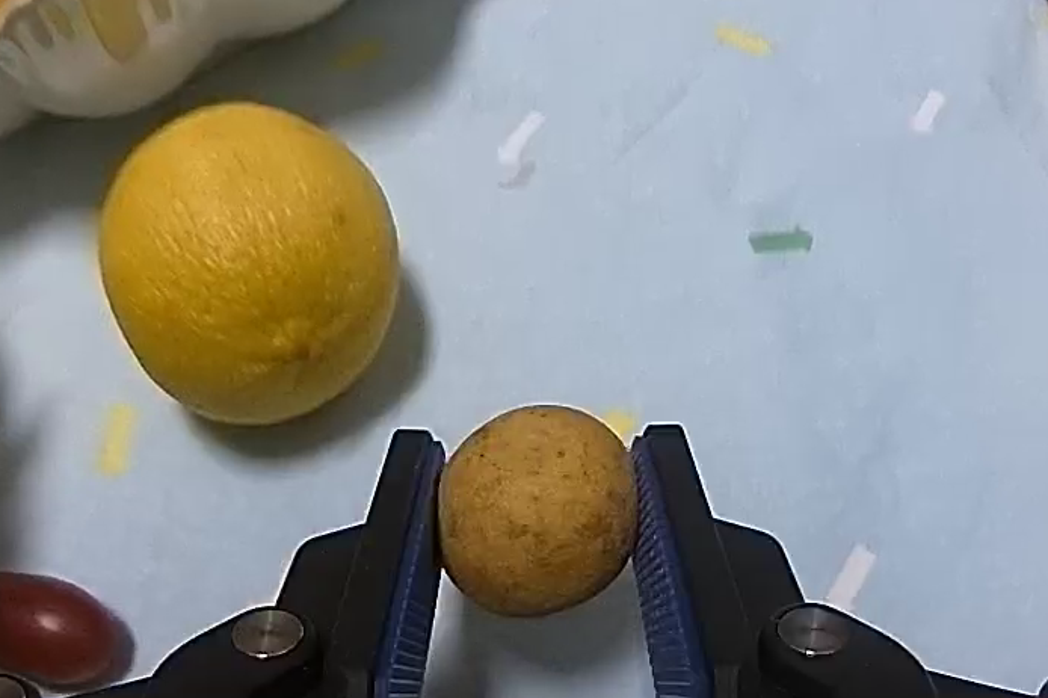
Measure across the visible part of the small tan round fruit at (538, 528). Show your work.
True size ≈ 2.6 cm
Endpoints: (538, 405), (538, 617)
Apparent size = 617 - 405 = 212 px
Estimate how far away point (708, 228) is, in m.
0.19
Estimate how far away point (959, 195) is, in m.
0.19
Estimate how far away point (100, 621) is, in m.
0.14
